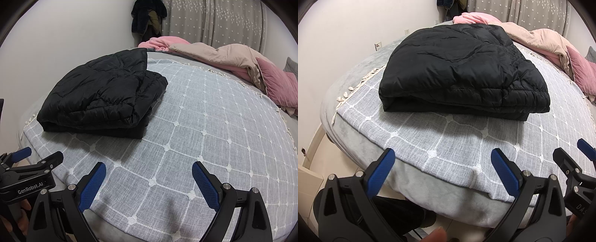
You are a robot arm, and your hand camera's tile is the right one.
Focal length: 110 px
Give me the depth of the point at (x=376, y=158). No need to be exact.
0.17m
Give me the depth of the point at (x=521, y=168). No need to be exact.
0.15m
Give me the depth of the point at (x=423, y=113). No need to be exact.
0.22m
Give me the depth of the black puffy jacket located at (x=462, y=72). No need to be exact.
0.14m
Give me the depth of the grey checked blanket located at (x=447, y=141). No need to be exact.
0.18m
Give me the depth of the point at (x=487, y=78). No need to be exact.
0.14m
